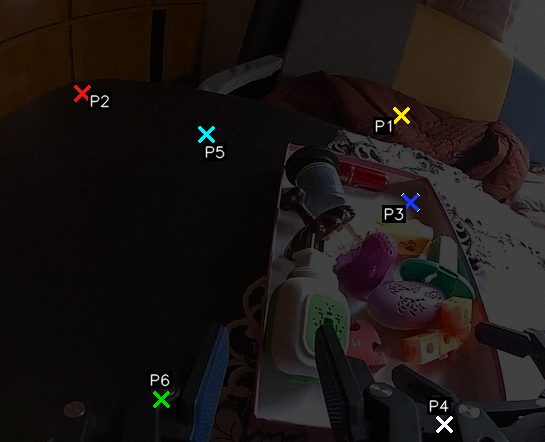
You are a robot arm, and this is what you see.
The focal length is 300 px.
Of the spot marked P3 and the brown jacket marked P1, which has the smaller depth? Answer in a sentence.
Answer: The spot marked P3 is nearer the lens.
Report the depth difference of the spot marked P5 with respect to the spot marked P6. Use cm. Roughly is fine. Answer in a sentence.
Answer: The gap is 34cm.
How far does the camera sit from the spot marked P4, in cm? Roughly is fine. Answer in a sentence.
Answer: It's 6cm away.
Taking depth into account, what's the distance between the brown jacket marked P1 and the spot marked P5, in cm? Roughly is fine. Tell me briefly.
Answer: Looks like 55cm.
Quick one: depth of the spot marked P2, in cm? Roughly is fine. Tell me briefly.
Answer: 51cm, roughly.
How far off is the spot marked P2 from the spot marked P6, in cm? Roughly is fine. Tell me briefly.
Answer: Looks like 66cm.
